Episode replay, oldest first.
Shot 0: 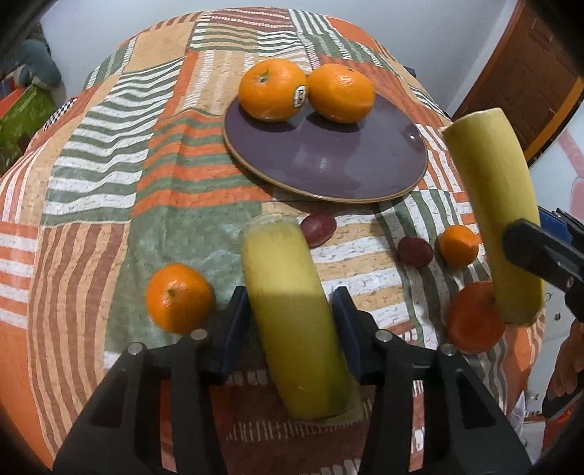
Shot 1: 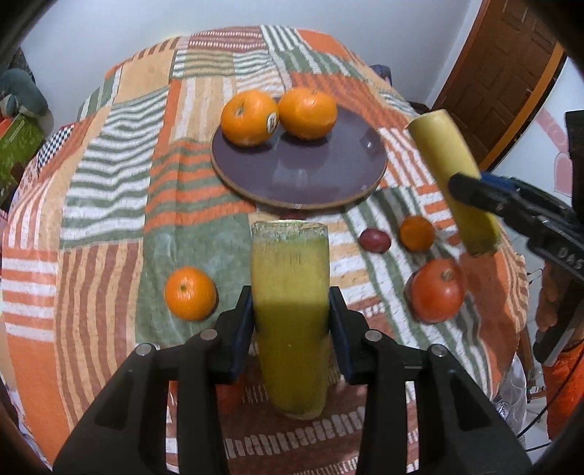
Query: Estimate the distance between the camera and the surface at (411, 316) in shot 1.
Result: Roughly 158mm from the viewpoint.
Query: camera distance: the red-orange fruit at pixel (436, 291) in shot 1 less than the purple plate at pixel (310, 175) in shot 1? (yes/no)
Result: yes
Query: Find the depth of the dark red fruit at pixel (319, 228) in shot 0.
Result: Its depth is about 135mm.
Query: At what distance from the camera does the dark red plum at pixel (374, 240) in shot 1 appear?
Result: About 179mm.
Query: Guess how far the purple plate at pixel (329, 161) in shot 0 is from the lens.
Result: Maybe 177mm.
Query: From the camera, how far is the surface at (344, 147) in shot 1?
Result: Around 246mm.
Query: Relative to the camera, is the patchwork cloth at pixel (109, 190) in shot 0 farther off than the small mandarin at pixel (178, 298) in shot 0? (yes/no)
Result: yes
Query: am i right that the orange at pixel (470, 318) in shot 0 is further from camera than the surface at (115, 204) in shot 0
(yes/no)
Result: no
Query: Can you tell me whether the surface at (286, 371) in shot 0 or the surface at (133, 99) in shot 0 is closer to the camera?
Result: It's the surface at (286, 371) in shot 0.
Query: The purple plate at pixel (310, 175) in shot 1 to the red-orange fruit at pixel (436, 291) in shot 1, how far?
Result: Looks like 158mm.
